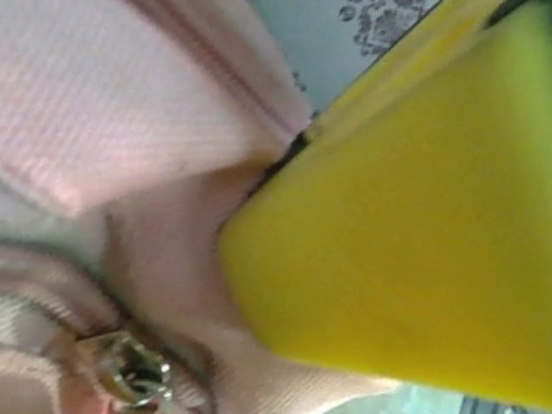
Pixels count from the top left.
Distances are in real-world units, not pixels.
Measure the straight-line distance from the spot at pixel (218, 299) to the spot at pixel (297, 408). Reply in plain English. It comes to 0.7 in.
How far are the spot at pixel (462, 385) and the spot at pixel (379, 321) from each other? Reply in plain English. Just about 0.4 in.
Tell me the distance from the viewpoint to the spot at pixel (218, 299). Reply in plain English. The depth is 2.9 in.
